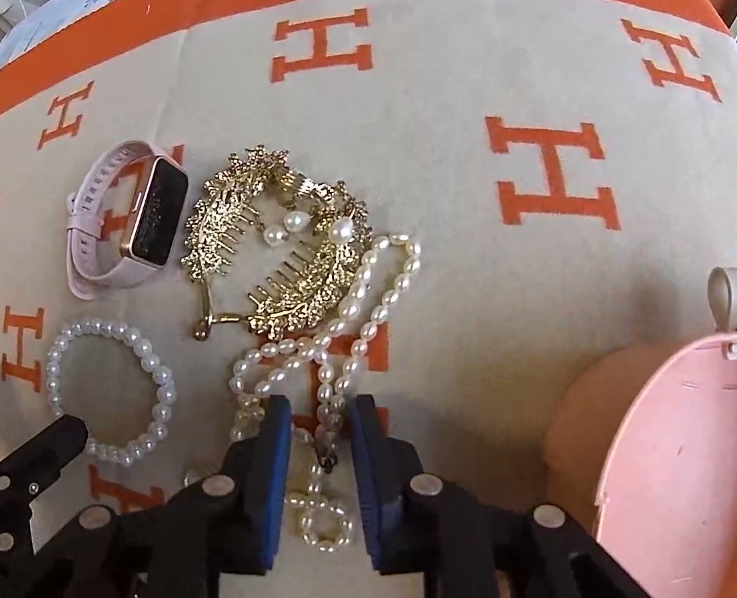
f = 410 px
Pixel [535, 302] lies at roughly 12.7 cm from the camera.
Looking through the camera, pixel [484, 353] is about 12.7 cm away.
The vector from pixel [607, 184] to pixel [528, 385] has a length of 7.9 cm.
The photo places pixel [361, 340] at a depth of 13.3 cm.
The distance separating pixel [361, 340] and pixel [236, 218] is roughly 6.7 cm.
